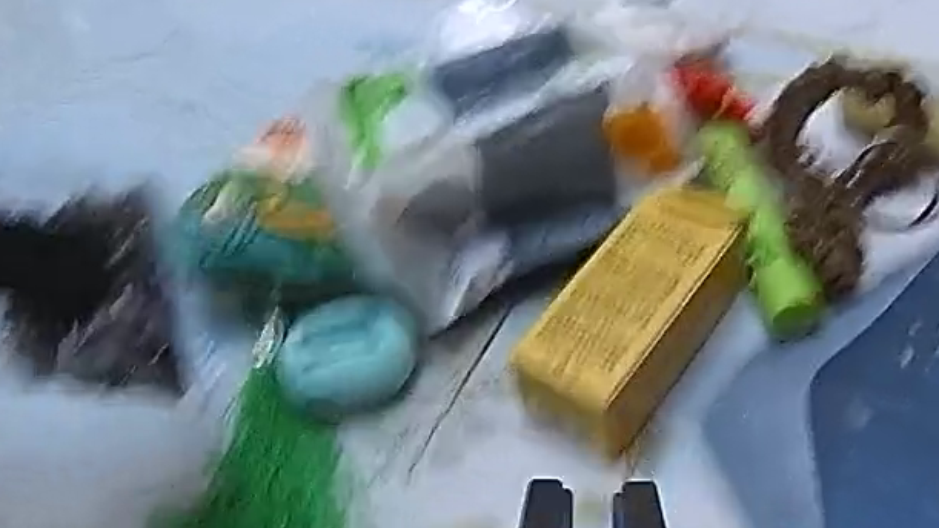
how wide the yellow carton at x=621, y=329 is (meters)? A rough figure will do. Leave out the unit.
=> 0.04
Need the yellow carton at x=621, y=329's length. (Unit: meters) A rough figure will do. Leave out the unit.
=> 0.08
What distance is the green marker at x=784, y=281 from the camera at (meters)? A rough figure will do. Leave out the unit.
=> 0.33
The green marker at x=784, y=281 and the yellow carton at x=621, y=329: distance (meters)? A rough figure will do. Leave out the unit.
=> 0.05
